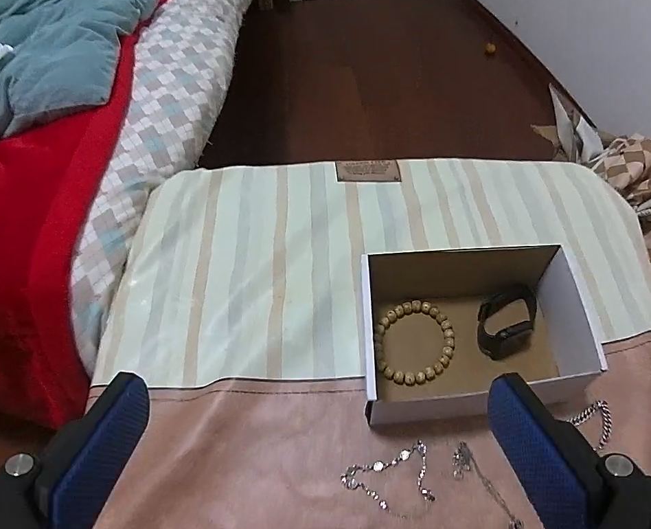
<question>Do you think the spot at (178, 361) or the open cardboard box at (582, 310) is closer to the camera?</question>
<answer>the open cardboard box at (582, 310)</answer>
<question>Now find how far the open cardboard box at (582, 310) is from the spot at (516, 282). (in centimetres) Round it.</question>
<answer>8 cm</answer>
<question>Could you estimate how far the spot at (186, 308) is from the camera? (in centimetres) Round it.</question>
<answer>39 cm</answer>
<question>For this image, is the spot at (565, 354) less than 62 cm away from the camera?</question>
<answer>yes</answer>
